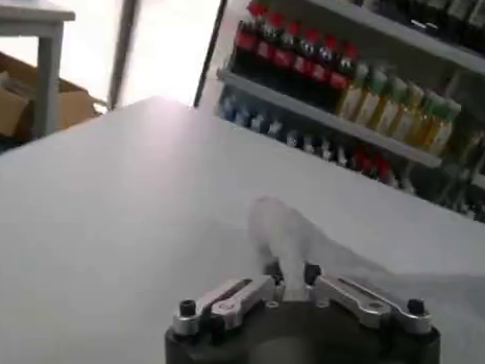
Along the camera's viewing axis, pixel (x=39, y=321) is 6.9 inches out.
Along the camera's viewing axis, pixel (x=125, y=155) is 13.9 inches out.
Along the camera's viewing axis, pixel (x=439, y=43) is 43.4 inches out.
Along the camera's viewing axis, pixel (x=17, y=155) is 11.5 inches out.
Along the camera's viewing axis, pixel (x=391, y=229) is 15.7 inches out.
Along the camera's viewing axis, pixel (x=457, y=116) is 47.3 inches out.
